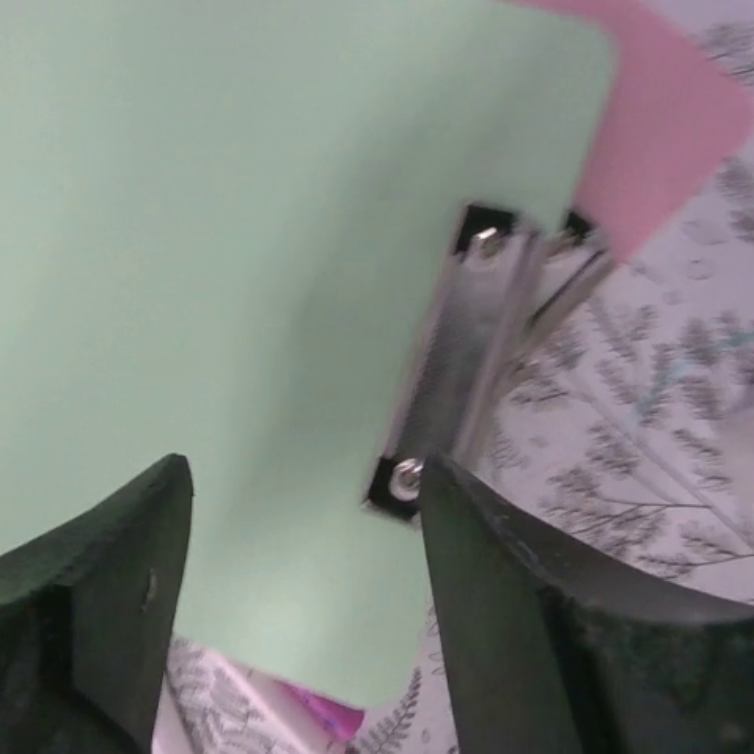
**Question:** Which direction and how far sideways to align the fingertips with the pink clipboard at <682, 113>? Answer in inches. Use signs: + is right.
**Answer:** +4.5

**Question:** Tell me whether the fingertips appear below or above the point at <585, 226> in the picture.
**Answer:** below

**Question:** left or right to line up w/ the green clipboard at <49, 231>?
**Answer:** left

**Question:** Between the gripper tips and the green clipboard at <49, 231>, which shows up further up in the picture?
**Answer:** the green clipboard at <49, 231>

